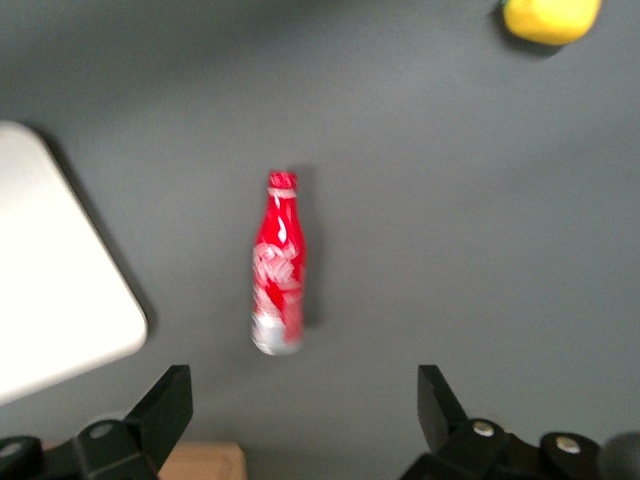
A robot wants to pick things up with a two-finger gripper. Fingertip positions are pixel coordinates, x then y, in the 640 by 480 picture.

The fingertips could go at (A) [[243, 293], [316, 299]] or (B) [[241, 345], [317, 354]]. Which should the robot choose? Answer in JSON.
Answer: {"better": "A", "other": "slips"}

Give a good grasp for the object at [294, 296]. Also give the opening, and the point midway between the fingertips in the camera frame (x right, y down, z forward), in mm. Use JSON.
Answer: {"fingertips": [[247, 261], [315, 263]], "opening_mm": 72, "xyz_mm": [-46, 23, 408]}

